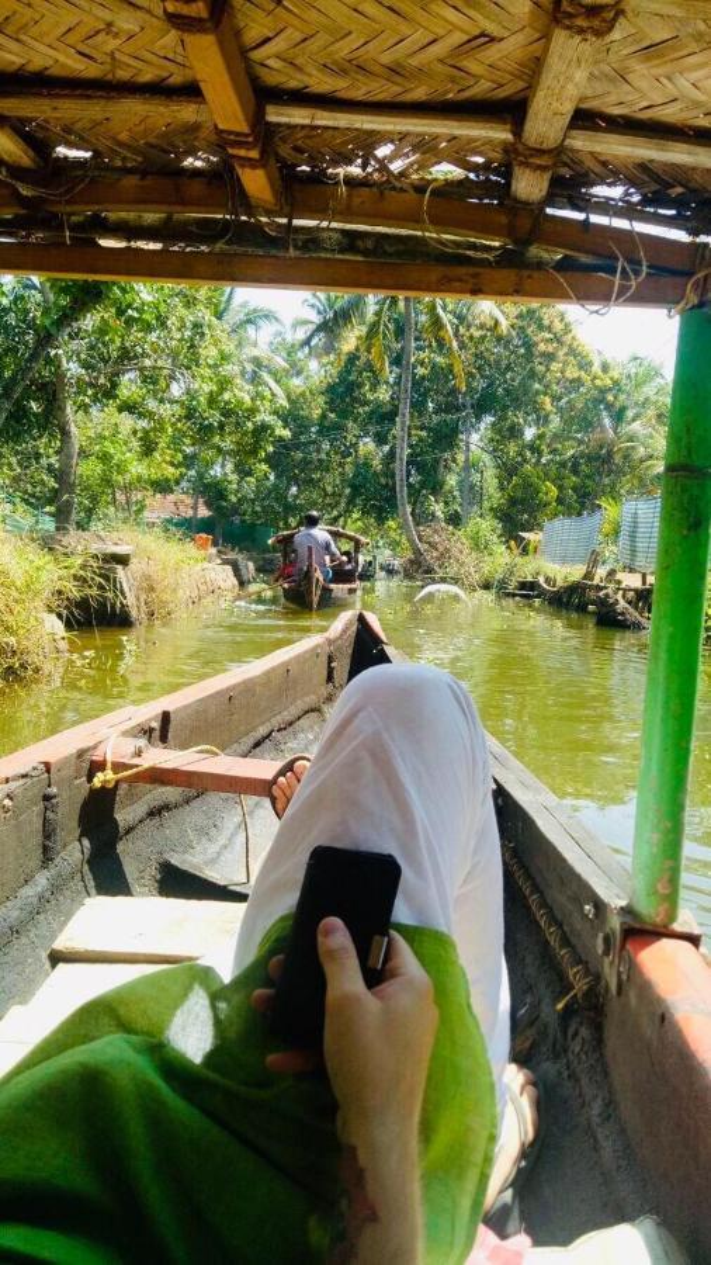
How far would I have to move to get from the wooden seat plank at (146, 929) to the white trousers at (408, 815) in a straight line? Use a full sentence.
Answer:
Going straight from the wooden seat plank at (146, 929) to the white trousers at (408, 815) covers 35.7 in.
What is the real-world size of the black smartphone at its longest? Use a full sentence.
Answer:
The longest side of the black smartphone is approximately 5.9 in.
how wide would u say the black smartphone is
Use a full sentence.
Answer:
Width-wise, the black smartphone comes in at 2.8 in.
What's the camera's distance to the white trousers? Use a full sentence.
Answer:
The depth of the white trousers is 39.6 in.
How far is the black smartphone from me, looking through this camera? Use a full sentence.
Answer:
Judging by eye, the black smartphone is 34.0 in from the camera.
